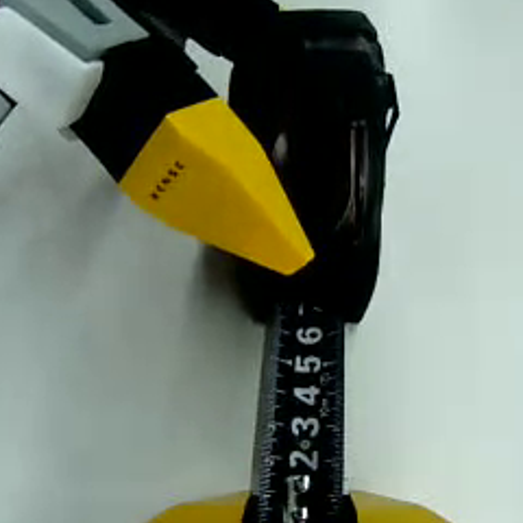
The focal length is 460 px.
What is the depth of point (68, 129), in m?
0.093
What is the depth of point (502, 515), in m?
0.117
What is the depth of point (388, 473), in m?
0.129
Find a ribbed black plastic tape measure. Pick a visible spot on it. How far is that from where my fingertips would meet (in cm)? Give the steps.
Where the fingertips would meet: pixel (301, 488), depth ≈ 12.5 cm
Ribbed black plastic tape measure: pixel (301, 373), depth ≈ 13.4 cm
Forward = object depth - fingertip depth = 13.4 - 12.5 = 0.9 cm
Right of the fingertips ≈ 0.0 cm
Down from the fingertips ≈ -3.3 cm
Distance = sqrt(forward^2 + right^2 + down^2) = sqrt(0.9^2 + 0.0^2 + (-3.3)^2) = 3.4 cm
